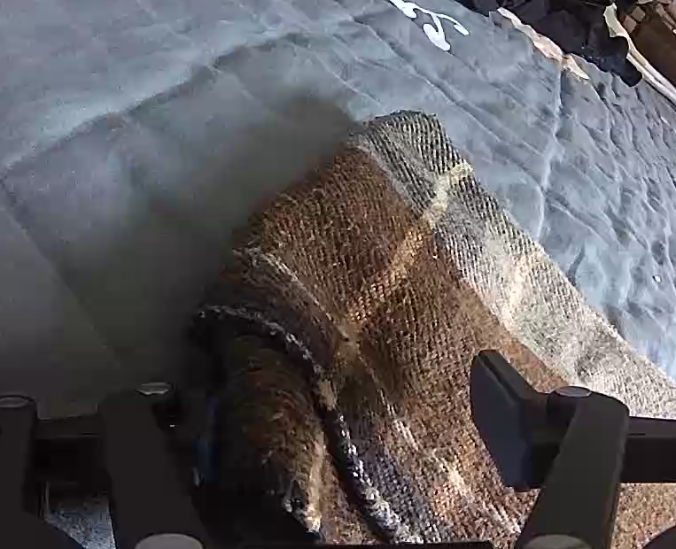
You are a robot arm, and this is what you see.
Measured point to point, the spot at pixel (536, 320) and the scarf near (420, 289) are 2.4 inches apart.
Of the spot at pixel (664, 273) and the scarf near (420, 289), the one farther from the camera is the spot at pixel (664, 273).
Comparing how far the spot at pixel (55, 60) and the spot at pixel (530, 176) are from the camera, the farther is the spot at pixel (530, 176).
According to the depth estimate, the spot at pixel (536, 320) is 8.8 inches from the camera.
